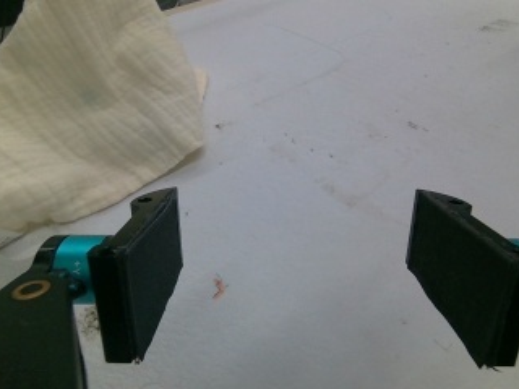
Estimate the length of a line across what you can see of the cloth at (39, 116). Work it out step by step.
Real size ≈ 11.4 cm
Edges: (9, 34), (78, 218)
Apparent size = √((78 - 9)² + (218 - 34)²) = 197 px
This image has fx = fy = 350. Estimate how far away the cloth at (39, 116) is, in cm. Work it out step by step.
Depth = focal length × real size / apparent size = 350 × 11.4 / 197 = 20.3 cm
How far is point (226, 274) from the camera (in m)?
0.180
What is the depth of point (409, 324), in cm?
15.9
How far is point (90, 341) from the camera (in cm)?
15.7
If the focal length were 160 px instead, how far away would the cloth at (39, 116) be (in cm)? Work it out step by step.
Depth = focal length × real size / apparent size = 160 × 11.4 / 197 = 9.3 cm
